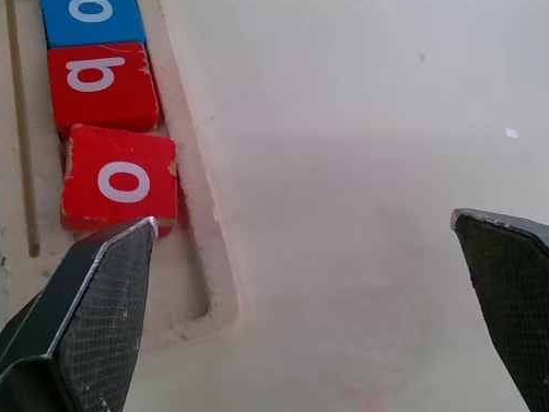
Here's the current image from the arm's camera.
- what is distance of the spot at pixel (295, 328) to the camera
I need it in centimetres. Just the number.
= 13.0
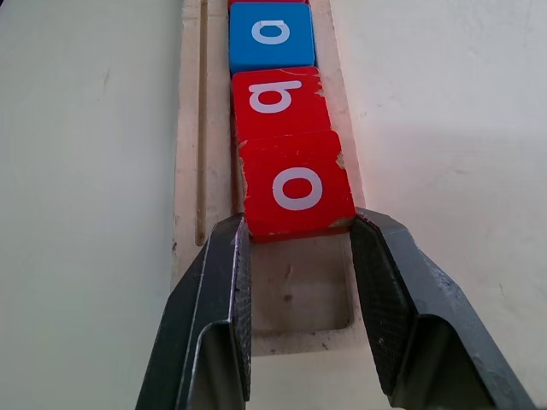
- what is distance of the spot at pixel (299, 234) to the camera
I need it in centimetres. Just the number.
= 9.1
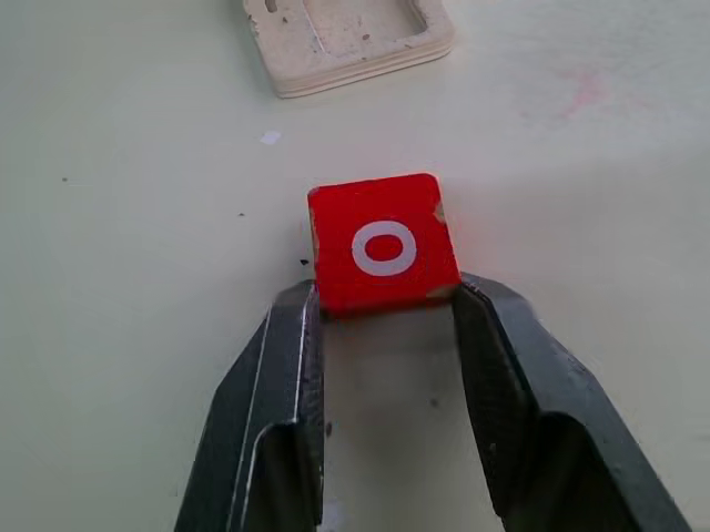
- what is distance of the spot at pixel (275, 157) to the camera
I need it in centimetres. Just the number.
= 12.4
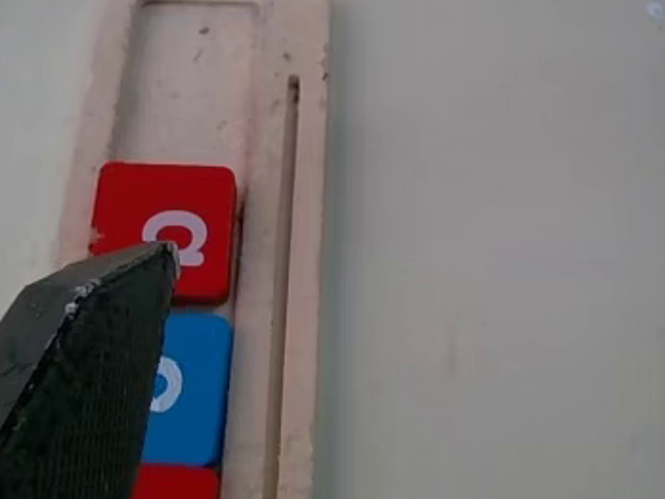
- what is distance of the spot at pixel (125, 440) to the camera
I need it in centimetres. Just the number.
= 8.5
